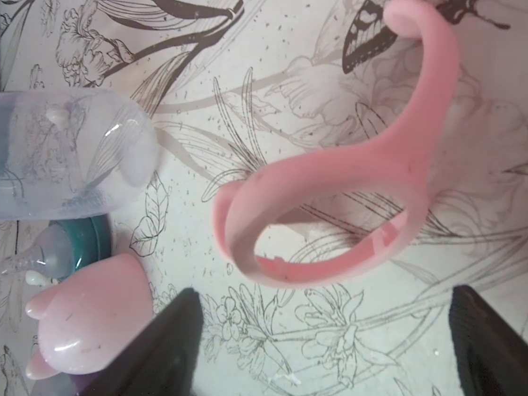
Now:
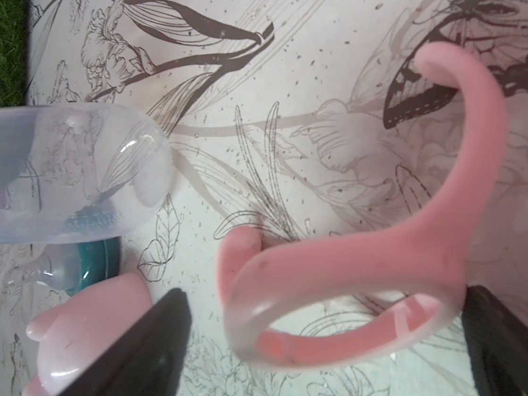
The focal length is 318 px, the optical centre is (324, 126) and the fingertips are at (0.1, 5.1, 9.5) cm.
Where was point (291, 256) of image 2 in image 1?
[281, 166]
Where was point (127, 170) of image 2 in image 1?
[113, 156]
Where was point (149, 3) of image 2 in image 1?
out of view
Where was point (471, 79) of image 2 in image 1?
[427, 21]
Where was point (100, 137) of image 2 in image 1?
[82, 130]
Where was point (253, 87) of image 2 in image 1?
[228, 58]
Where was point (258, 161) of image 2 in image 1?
[237, 123]
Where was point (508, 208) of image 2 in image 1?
[445, 119]
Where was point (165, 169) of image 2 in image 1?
[150, 148]
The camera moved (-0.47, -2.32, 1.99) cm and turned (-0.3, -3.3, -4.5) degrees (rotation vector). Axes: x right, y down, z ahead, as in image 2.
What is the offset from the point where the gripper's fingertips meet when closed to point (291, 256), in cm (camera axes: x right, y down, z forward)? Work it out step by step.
Match in image 1: (281, 166)
Lens distortion: small
Corrected for the turn = (281, 166) rotated by (0.3, 3.3, 4.5) degrees = (297, 161)
Shift in y = 161 - 256 = -95 px
Pixels from centre = 161 - 126 = 35 px
Depth = (focal length · move down - pixels from centre · move ahead) / shift = (318 · (-2.32) - 35 · 1.99) / (-95) = (-737.76 - 69.65) / (-95) = -807.41 / (-95) = 8.5 cm
Right of the camera ≈ -0.9 cm
Down from the camera ≈ 3.2 cm
Offset = (right, down, depth) - fingertips = (-0.9, 3.2, 8.5) - (0.1, 5.1, 9.5) = (-1.0, -1.9, -1.0) cm
Would closing now pinch that exact spot? no
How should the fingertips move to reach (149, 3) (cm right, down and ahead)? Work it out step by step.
Match in image 1: out of view, so can't triangulate
Depth ≈ 25.0 cm
Right of the camera ≈ -13.8 cm
Down from the camera ≈ -9.0 cm
Offset = (right, down, depth) - fingertips = (-13.8, -9.0, 25.0) - (0.1, 5.1, 9.5) = (-13.9, -14.1, 15.5) cm
Would closing now pinch that exact spot? no
